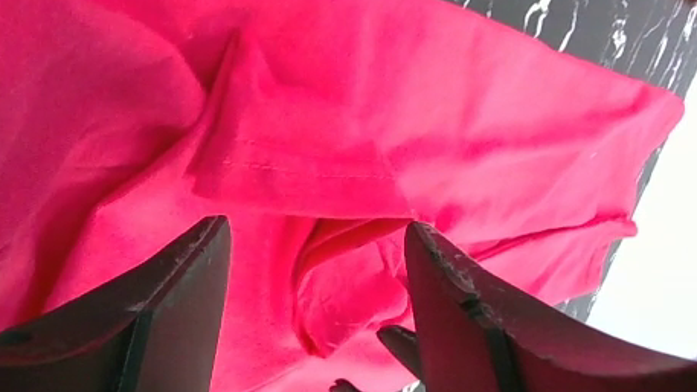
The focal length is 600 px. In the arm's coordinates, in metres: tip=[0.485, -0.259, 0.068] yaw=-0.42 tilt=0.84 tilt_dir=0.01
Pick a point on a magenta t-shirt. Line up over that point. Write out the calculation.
Magenta t-shirt: pixel (414, 109)
Spot straight below the gripper: (261, 195)
Error right in the image ≈ 0.100 m
Error up in the image ≈ -0.018 m, after correcting for the viewing angle (in raw pixels, the point is above the landing spot)
Image right, in the arm's axes = (cos(yaw), sin(yaw)) = (cos(-0.42), sin(-0.42)) = (0.913, -0.408)
Image up, in the arm's axes = (-sin(yaw), cos(yaw)) = (0.408, 0.913)
Move = error right · image right + error up · image up = 0.100 · (0.913, -0.408) + (-0.018) · (0.408, 0.913) = (0.084, -0.057) m
New position = tip + move = (0.485, -0.259) + (0.084, -0.057) = (0.569, -0.316) m
Distance to move = √(0.084² + (-0.057)²) = 0.102 m
Lined up before moving (within 0.02 m)? 0.102 ≥ 0.02, so no
